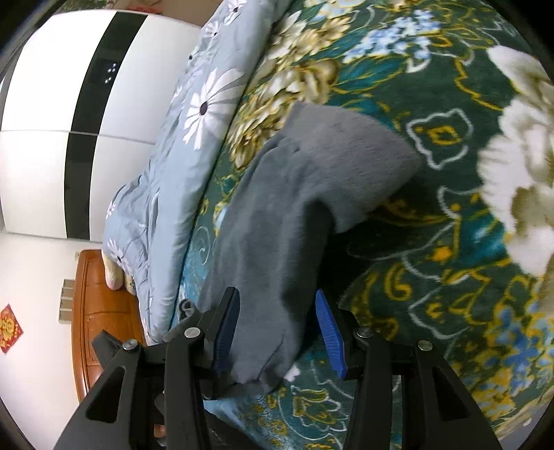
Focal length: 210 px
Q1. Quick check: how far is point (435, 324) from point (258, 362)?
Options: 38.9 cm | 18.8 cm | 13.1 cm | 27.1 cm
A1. 18.8 cm

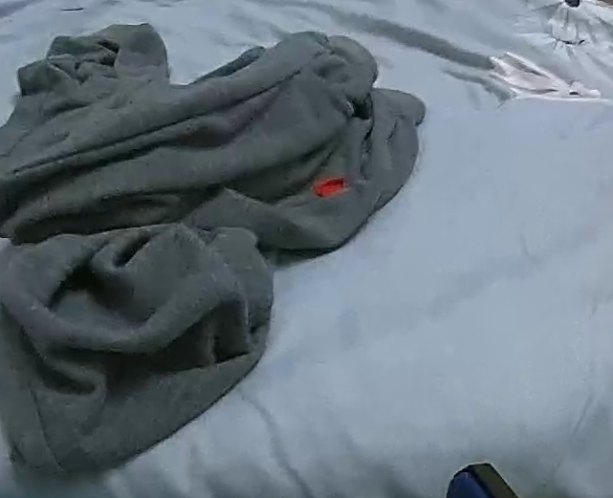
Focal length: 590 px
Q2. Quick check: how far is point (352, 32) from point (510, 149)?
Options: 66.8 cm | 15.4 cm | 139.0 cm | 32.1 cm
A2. 32.1 cm

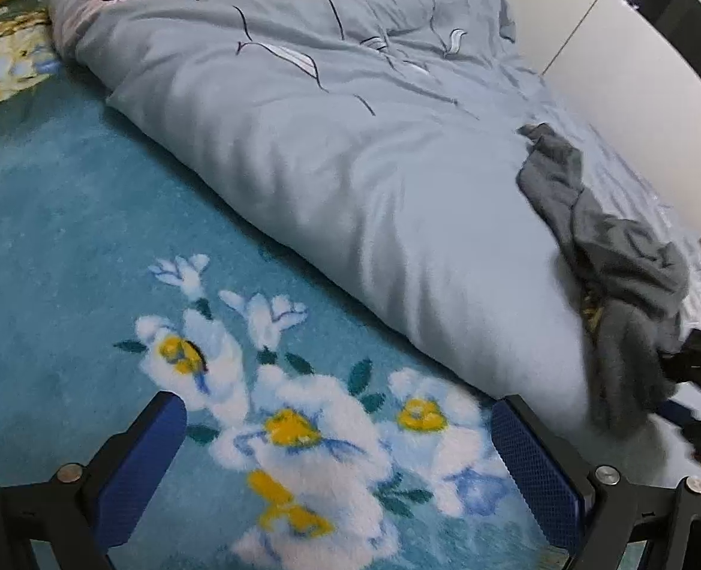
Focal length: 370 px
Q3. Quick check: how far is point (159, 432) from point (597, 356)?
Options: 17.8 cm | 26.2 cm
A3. 26.2 cm

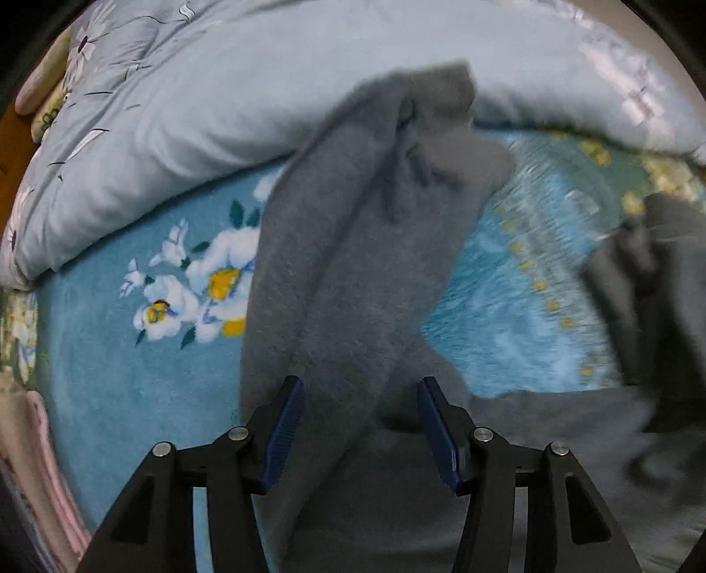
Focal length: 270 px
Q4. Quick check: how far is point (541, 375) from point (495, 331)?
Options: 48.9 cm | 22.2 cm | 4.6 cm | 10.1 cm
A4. 4.6 cm

